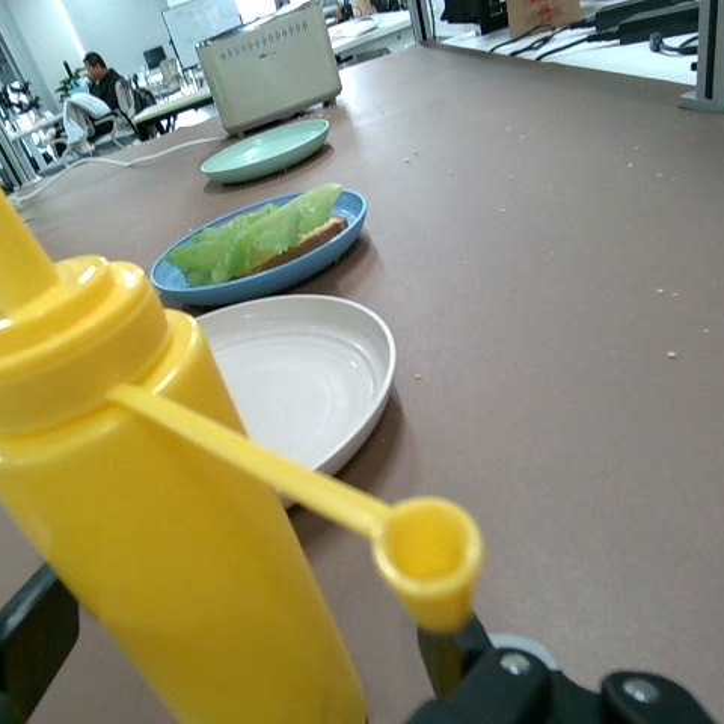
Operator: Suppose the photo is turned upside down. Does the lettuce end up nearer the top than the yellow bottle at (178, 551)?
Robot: no
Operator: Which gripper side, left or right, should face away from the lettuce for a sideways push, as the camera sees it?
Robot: right
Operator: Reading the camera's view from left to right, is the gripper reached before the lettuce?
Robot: no
